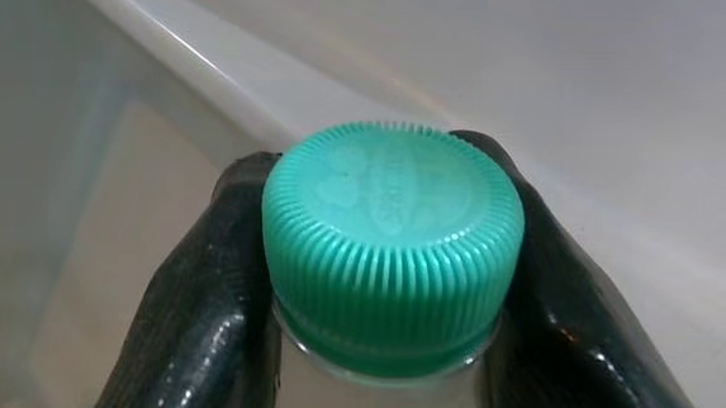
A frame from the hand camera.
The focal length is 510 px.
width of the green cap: 3.1 centimetres
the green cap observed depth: 6.1 centimetres
